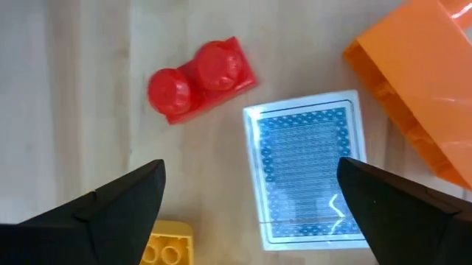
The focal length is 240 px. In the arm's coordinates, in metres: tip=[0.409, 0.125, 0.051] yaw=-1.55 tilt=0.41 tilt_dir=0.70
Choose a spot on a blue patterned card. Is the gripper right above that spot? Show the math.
Blue patterned card: pixel (310, 173)
Spot straight below the gripper: (268, 160)
Offset right in the picture: about 0.024 m
Offset up in the picture: about -0.006 m
Picture right, in the arm's axes = (cos(yaw), sin(yaw)) = (cos(-1.55), sin(-1.55)) = (0.021, -1.000)
Picture up, in the arm's axes = (-sin(yaw), cos(yaw)) = (1.000, 0.021)
Move = offset right * picture right + offset up * picture up = 0.024 * (0.021, -1.000) + (-0.006) * (1.000, 0.021) = (-0.005, -0.024) m
Goal = tip + move = (0.409, 0.125) + (-0.005, -0.024) = (0.404, 0.101) m
Length of the move = sqrt((-0.005)^2 + (-0.024)^2) = 0.025 m
Lined up (within 0.02 m)? 0.025 >= 0.02, so no
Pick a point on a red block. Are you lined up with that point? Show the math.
Red block: pixel (200, 77)
Spot straight below the gripper: (268, 160)
Offset right in the picture: about -0.034 m
Offset up in the picture: about 0.047 m
Picture right, in the arm's axes = (cos(yaw), sin(yaw)) = (cos(-1.55), sin(-1.55)) = (0.021, -1.000)
Picture up, in the arm's axes = (-sin(yaw), cos(yaw)) = (1.000, 0.021)
Move = offset right * picture right + offset up * picture up = -0.034 * (0.021, -1.000) + 0.047 * (1.000, 0.021) = (0.046, 0.035) m
Goal = tip + move = (0.409, 0.125) + (0.046, 0.035) = (0.455, 0.160) m
Length of the move = sqrt(0.046^2 + 0.035^2) = 0.058 m
Lined up (within 0.02 m)? 0.058 >= 0.02, so no
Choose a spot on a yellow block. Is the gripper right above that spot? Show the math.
Yellow block: pixel (166, 249)
Spot straight below the gripper: (268, 160)
Offset right in the picture: about -0.067 m
Offset up in the picture: about -0.063 m
Picture right, in the arm's axes = (cos(yaw), sin(yaw)) = (cos(-1.55), sin(-1.55)) = (0.021, -1.000)
Picture up, in the arm's axes = (-sin(yaw), cos(yaw)) = (1.000, 0.021)
Move = offset right * picture right + offset up * picture up = -0.067 * (0.021, -1.000) + (-0.063) * (1.000, 0.021) = (-0.064, 0.066) m
Goal = tip + move = (0.409, 0.125) + (-0.064, 0.066) = (0.345, 0.191) m
Length of the move = sqrt((-0.064)^2 + 0.066^2) = 0.092 m
Lined up (within 0.02 m)? 0.092 >= 0.02, so no
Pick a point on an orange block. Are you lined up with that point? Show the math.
Orange block: pixel (420, 87)
Spot straight below the gripper: (268, 160)
Offset right in the picture: about 0.074 m
Offset up in the picture: about 0.039 m
Picture right, in the arm's axes = (cos(yaw), sin(yaw)) = (cos(-1.55), sin(-1.55)) = (0.021, -1.000)
Picture up, in the arm's axes = (-sin(yaw), cos(yaw)) = (1.000, 0.021)
Move = offset right * picture right + offset up * picture up = 0.074 * (0.021, -1.000) + 0.039 * (1.000, 0.021) = (0.041, -0.073) m
Goal = tip + move = (0.409, 0.125) + (0.041, -0.073) = (0.450, 0.052) m
Length of the move = sqrt(0.041^2 + (-0.073)^2) = 0.084 m
Lined up (within 0.02 m)? 0.084 >= 0.02, so no
